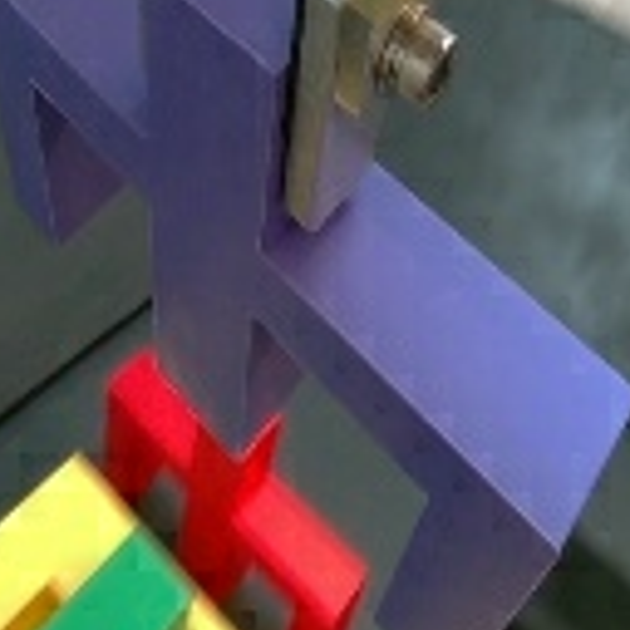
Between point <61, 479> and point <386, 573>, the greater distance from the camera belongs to point <386, 573>.
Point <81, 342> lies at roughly 507 millimetres from the camera.
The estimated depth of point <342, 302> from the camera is 144 millimetres.
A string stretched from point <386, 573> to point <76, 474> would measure 195 millimetres.
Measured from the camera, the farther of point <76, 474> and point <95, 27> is point <76, 474>.
